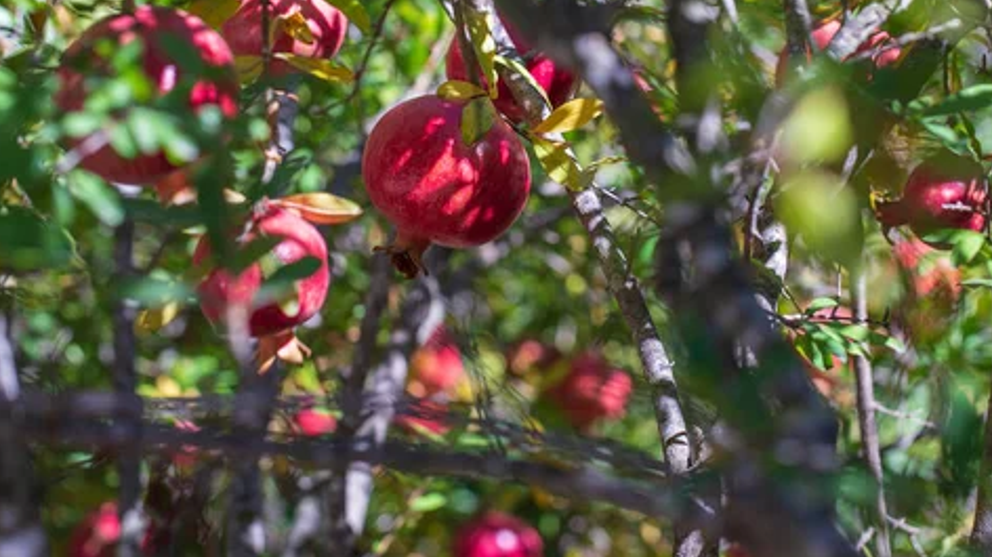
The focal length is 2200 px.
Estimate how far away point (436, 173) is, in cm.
110.0
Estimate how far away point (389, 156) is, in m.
1.115
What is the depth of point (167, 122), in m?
0.855
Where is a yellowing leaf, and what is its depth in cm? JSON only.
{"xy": [322, 207], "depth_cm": 116.1}
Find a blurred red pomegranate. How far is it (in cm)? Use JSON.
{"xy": [497, 555], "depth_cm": 198.9}
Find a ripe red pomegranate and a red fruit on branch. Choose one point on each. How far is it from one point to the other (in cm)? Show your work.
Ripe red pomegranate: at (442, 179), depth ≈ 109.8 cm
Red fruit on branch: at (156, 70), depth ≈ 102.1 cm
Offset in the image plane ≈ 14.1 cm
Depth offset = 109.8 − 102.1 = 7.7 cm
Straight-line distance = √(offset in the image plane² + depth offset²) = √(14.1² + 7.7²) = 16.1 cm
